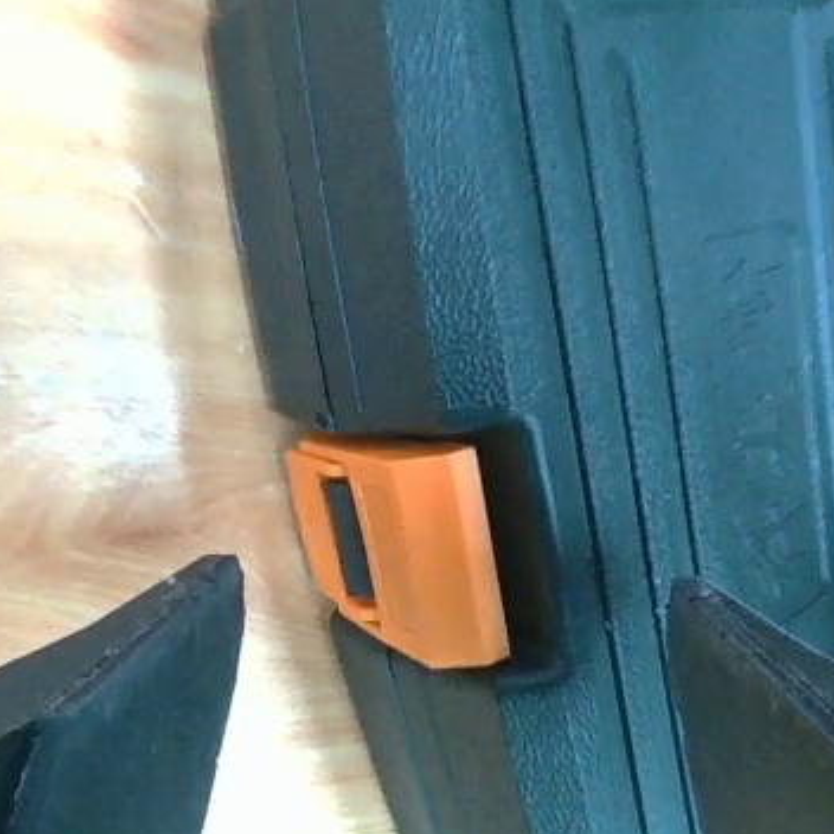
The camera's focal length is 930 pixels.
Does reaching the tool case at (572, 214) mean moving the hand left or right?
right
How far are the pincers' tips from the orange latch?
0.6 in
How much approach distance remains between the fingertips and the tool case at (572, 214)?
1.6 in
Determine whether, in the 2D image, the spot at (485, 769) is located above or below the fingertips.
below
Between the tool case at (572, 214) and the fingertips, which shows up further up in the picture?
the tool case at (572, 214)
